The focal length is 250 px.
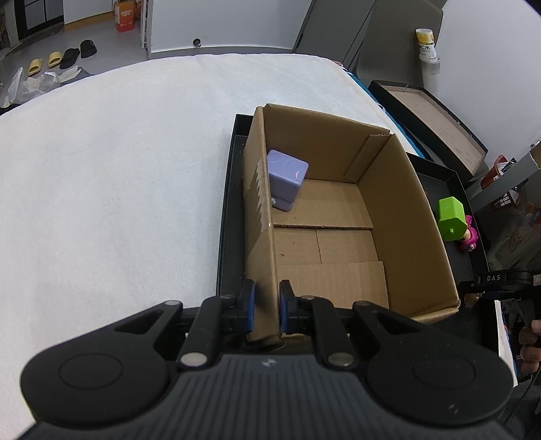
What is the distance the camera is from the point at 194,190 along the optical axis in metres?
0.269

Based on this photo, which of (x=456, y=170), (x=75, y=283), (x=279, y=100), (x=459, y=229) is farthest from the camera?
(x=456, y=170)

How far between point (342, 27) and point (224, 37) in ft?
2.194

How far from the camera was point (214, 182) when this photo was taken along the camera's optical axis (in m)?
0.280

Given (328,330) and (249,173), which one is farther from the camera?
(249,173)

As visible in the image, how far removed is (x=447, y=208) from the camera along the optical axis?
1.025ft

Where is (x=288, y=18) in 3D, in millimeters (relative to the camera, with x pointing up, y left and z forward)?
(1270, -128, 1153)

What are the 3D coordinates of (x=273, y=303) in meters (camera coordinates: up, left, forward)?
(-0.040, -0.003, 0.128)

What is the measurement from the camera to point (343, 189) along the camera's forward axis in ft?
0.971

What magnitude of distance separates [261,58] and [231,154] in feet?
1.074

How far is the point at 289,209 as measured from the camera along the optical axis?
10.35 inches

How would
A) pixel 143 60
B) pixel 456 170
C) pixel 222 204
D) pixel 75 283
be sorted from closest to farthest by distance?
pixel 75 283
pixel 222 204
pixel 456 170
pixel 143 60

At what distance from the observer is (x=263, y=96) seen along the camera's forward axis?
0.383 meters

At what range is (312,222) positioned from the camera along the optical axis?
267mm

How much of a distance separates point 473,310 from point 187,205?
0.447m

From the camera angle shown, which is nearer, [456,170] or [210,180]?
[210,180]

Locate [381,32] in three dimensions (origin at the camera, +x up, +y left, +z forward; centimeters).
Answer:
(58.6, -34.3, 53.4)

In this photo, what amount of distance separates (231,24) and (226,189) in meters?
1.390

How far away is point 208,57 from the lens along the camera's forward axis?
0.416 metres

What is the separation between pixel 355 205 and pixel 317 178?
0.185 ft

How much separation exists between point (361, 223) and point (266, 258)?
17.5 centimetres

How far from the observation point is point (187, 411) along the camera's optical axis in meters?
0.042

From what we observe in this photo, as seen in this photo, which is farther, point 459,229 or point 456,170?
point 456,170
